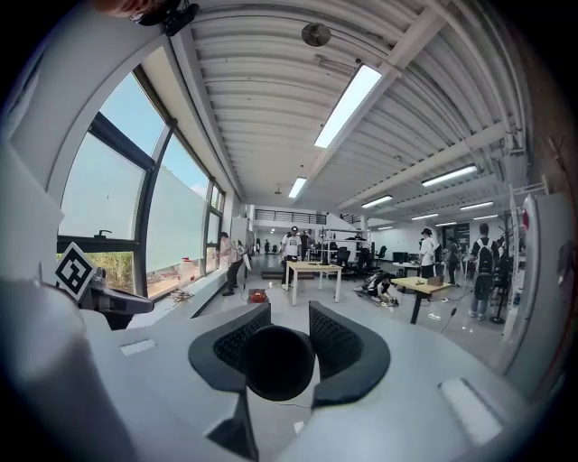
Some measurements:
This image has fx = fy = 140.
If you measured from the camera, how much farther would the point at (358, 263) be than the point at (186, 154) in meters? No need to be exact. Reply in plain English. -> 2.6 m.
distance from the point at (307, 303) to the point at (351, 178) in meters? No need to be exact. Reply in plain English. -> About 3.1 m, straight-line.
Is the point at (351, 178) nearer than 5 m to the camera or not? Return a boolean. -> true
The point at (307, 303) is how far from the camera in meters? No need to be exact. Reply in plain English. -> Looks like 2.5 m.
